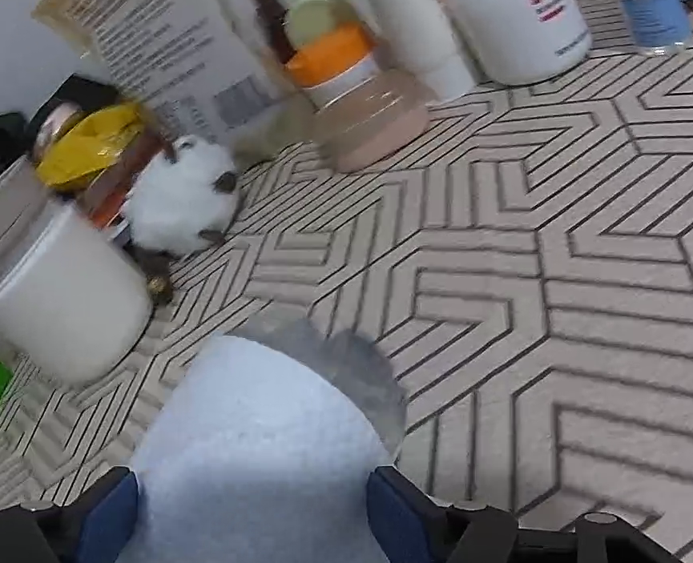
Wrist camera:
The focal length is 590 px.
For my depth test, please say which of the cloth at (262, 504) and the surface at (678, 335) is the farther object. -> The surface at (678, 335)
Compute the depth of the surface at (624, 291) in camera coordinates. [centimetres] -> 19.5 cm
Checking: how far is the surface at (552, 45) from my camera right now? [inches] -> 12.4 in
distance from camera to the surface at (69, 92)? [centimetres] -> 54.9 cm
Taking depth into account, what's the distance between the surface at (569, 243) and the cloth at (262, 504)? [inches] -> 6.4 in
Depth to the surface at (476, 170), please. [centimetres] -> 30.3 cm
